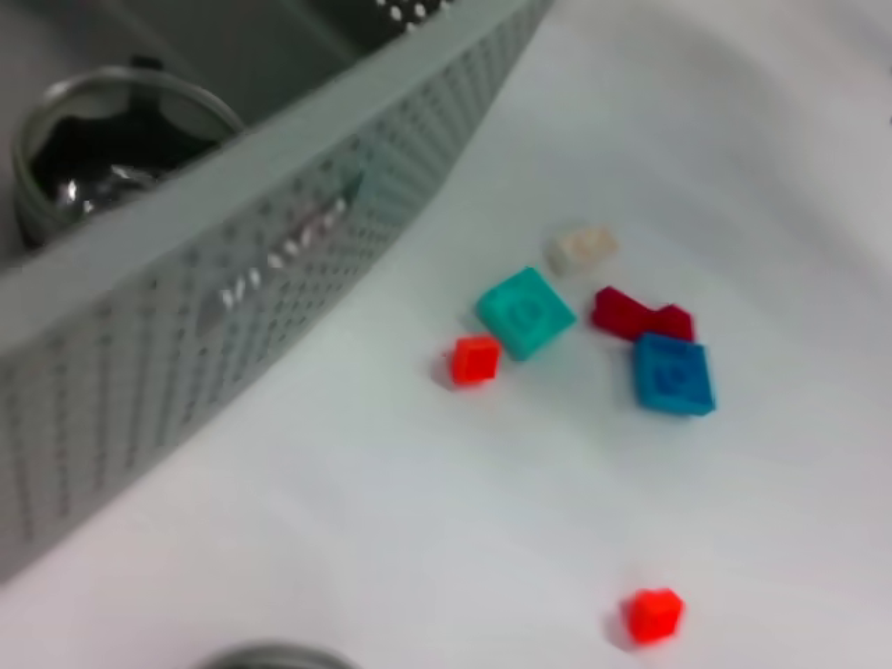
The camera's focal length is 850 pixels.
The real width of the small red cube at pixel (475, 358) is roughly 1.8 cm.
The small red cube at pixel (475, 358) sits 33.3 cm from the camera.
